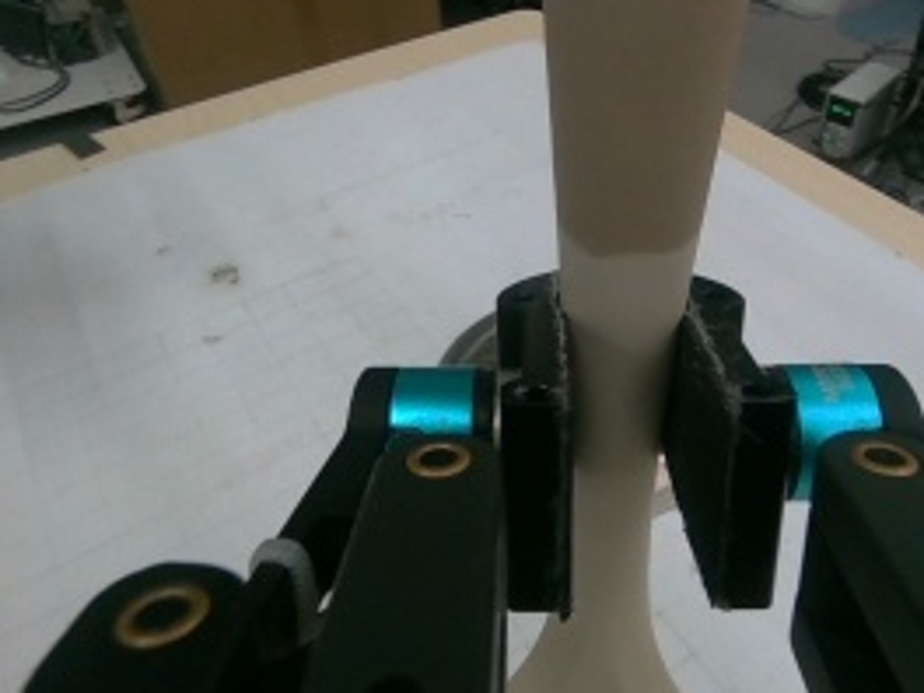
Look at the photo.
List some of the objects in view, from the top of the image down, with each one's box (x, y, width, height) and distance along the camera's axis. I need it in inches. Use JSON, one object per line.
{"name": "round metal object", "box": [441, 315, 56, 56], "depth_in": 15.7}
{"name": "round metal object", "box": [850, 441, 70, 39], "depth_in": 3.1}
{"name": "round metal object", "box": [406, 444, 66, 36], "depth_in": 3.1}
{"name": "round metal object", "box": [116, 581, 94, 70], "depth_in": 2.5}

